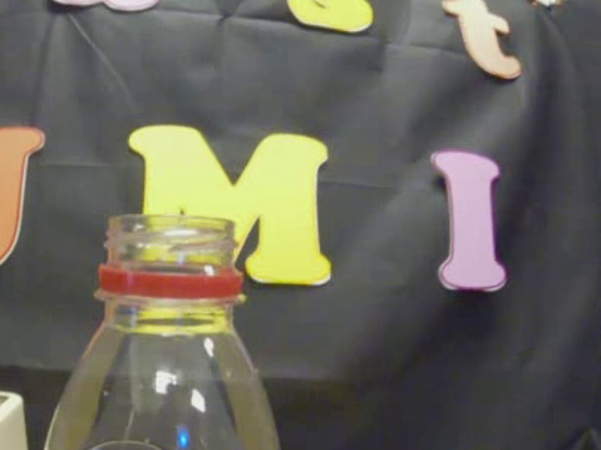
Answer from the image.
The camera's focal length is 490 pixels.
Question: Estimate the distance from the camera to the spot at [17, 80]. Give it in centimeters. Roughly is fine. Spell it out.
Answer: seventy-five centimetres

Question: How much extra depth does the spot at [545, 435] have over the spot at [90, 288], in centimeters? Roughly is fine. Spell it out.
Answer: twenty centimetres

Question: Work out how far the spot at [380, 392] is from the camera's viewpoint. Give it in centimeters. Roughly is fine. Spell it out.
Answer: eighty centimetres

Question: How far is it from the spot at [275, 334] over to the spot at [295, 441], in centimeters? Roughly is fine. Spell it out.
Answer: twenty-one centimetres

Question: what depth is the spot at [228, 77] at
Give it in centimeters. Roughly is fine. Spell it out.
Answer: eighty-five centimetres

Question: Are the camera and the spot at [295, 441] more than 50 centimetres apart? Return a boolean.
Answer: true

